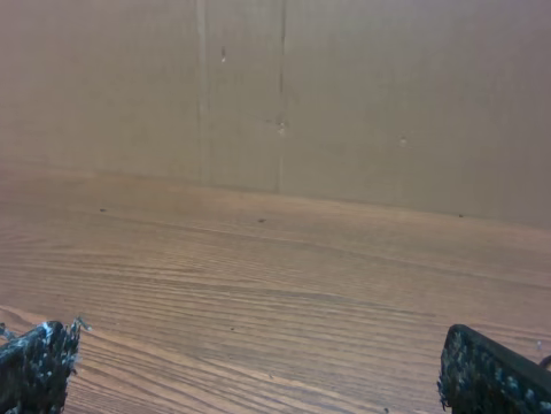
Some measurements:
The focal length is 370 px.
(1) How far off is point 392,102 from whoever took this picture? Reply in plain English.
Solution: In camera coordinates, point 392,102 has a depth of 0.561 m.
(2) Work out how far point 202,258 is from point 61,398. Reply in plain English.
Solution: The real-world distance between point 202,258 and point 61,398 is approximately 0.385 m.
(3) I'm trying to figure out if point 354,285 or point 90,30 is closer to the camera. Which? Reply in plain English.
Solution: In this photo, of point 354,285 and point 90,30, the one closer to the camera is point 354,285.
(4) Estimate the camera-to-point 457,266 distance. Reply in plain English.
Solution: The range from the camera to point 457,266 is 0.466 m.
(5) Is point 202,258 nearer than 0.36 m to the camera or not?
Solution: Nope.
